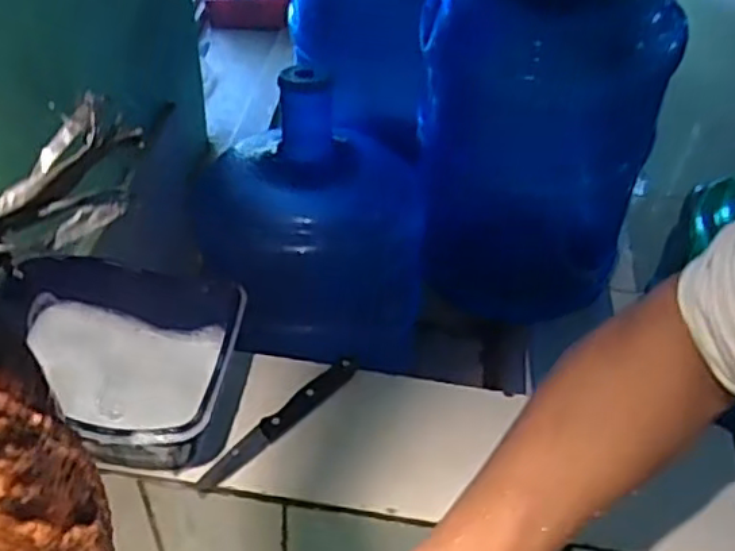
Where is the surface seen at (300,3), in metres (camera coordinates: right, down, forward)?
(-0.084, -0.339, 0.971)

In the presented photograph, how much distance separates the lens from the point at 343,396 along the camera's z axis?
26.14 inches

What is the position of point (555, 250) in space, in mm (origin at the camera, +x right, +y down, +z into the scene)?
(216, -29, 907)

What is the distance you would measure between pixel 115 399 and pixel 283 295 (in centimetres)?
22.6

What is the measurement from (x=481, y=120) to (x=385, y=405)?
326 mm

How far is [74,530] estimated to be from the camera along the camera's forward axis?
0.706 feet

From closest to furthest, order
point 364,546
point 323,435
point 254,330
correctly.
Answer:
point 323,435 → point 364,546 → point 254,330

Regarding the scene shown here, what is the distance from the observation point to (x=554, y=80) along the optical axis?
0.745 meters

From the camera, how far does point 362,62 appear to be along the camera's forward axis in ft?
3.380

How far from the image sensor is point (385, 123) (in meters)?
1.185

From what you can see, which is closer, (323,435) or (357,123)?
(323,435)

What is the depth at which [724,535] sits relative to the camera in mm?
608

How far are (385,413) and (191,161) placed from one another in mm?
560

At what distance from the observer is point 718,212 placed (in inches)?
42.41

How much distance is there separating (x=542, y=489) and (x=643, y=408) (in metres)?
0.069

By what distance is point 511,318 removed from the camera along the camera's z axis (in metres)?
0.965

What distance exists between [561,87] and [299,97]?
0.264m

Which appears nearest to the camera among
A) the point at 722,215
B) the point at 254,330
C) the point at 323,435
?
the point at 323,435

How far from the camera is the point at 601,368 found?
0.427 metres

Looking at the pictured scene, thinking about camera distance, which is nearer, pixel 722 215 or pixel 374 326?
pixel 374 326

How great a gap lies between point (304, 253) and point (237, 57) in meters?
0.763

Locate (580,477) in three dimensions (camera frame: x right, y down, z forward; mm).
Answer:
(109, 104, 407)

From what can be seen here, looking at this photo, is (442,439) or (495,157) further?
(495,157)
